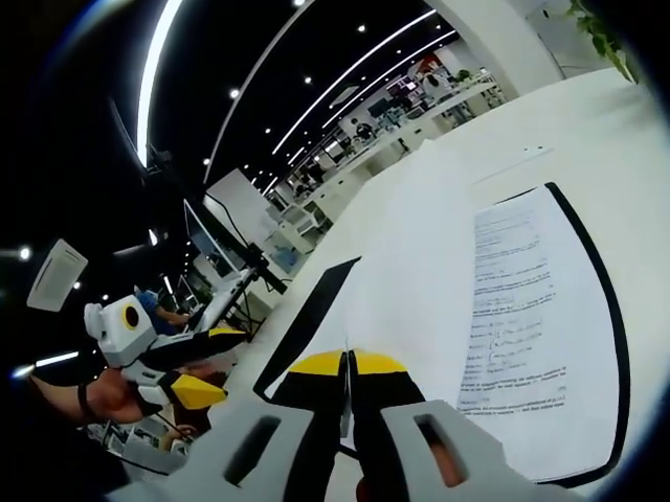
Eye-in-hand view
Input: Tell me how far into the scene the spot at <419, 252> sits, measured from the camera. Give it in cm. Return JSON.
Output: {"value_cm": 29.6}
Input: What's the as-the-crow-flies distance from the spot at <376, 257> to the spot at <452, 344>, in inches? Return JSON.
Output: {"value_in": 9.6}
